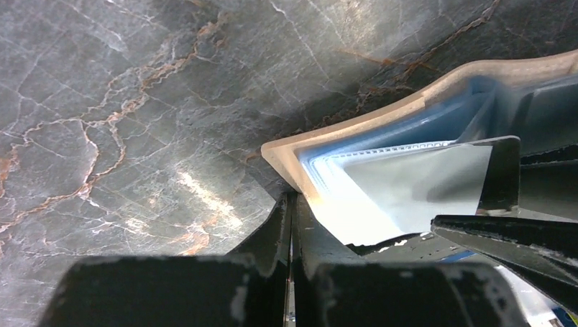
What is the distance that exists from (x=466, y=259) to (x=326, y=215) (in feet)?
0.535

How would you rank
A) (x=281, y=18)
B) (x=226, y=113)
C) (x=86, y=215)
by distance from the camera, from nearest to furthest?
(x=281, y=18), (x=226, y=113), (x=86, y=215)

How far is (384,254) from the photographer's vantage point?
0.217m

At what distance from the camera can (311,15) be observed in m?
0.088

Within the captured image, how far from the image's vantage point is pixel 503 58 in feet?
0.365

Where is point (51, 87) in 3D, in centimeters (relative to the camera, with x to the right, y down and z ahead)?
(-6.9, -2.2, 9.1)

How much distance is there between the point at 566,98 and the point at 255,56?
0.110m

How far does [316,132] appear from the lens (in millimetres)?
119

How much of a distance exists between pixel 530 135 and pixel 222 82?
11.7cm

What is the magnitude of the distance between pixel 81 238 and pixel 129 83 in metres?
0.091

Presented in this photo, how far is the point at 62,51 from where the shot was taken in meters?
0.084

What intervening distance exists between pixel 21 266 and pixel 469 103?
0.686 feet

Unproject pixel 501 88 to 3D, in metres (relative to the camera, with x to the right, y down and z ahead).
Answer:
(0.074, -0.026, 0.106)

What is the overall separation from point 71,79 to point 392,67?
100mm

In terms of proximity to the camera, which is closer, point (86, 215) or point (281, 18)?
point (281, 18)

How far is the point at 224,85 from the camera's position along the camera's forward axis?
0.329 ft

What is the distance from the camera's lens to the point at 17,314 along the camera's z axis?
0.186 m

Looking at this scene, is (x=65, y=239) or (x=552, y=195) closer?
(x=552, y=195)

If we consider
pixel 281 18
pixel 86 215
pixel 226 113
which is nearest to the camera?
pixel 281 18

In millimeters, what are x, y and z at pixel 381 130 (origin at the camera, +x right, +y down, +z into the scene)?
(34, -12, 115)

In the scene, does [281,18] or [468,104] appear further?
[468,104]

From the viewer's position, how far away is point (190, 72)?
9.5 cm

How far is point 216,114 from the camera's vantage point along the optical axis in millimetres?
107
